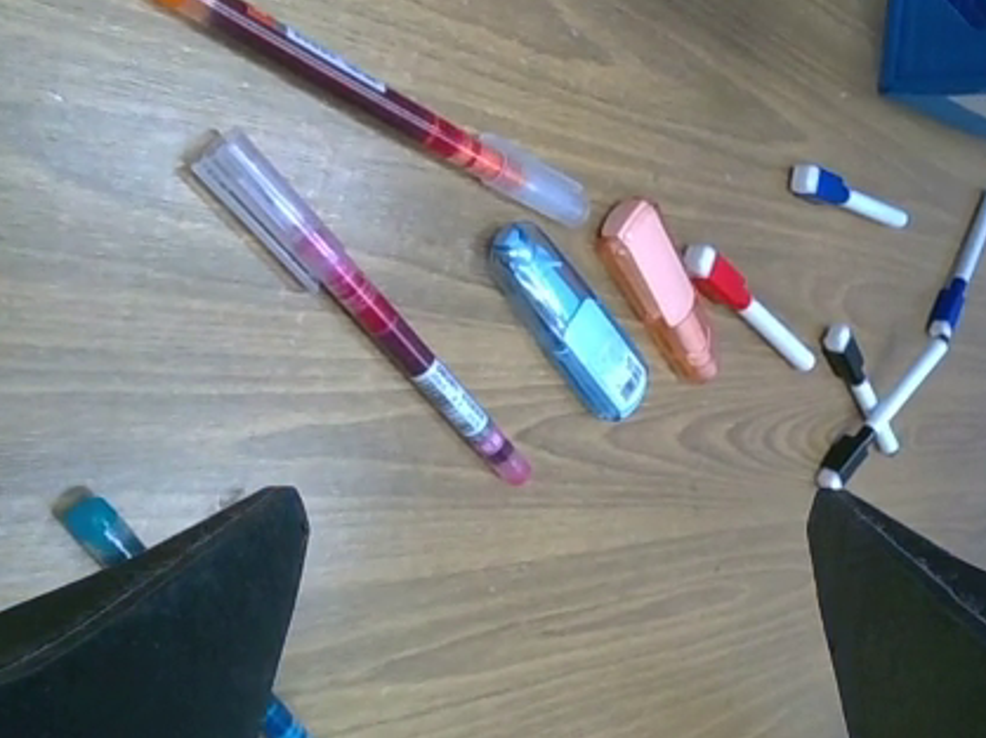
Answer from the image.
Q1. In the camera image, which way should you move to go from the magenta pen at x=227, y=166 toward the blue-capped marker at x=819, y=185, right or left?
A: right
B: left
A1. A

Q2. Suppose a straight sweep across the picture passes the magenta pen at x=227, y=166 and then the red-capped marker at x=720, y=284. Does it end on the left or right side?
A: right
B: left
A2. A

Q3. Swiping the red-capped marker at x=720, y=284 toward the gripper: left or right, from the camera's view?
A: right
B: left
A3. B

